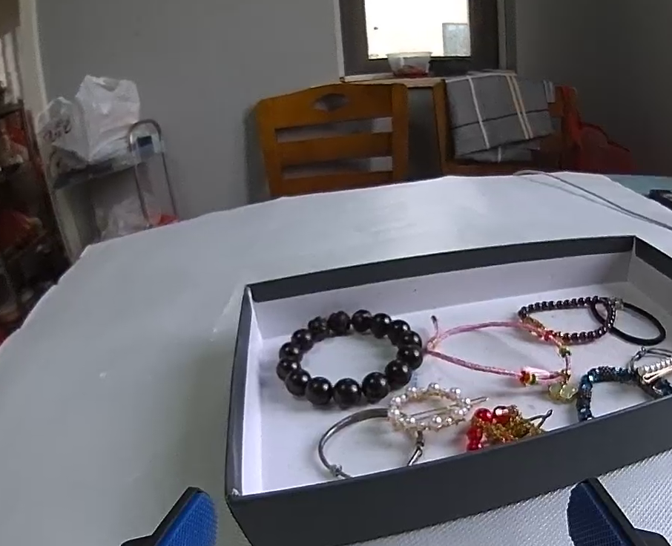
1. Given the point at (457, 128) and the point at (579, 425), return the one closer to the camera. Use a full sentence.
Of the point at (457, 128) and the point at (579, 425), the camera is closer to the point at (579, 425).
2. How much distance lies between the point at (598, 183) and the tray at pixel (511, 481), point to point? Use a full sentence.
distance from the point at (598, 183) to the tray at pixel (511, 481) is roughly 0.600 m
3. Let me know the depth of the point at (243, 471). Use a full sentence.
From the lens, the point at (243, 471) is about 0.166 m away.
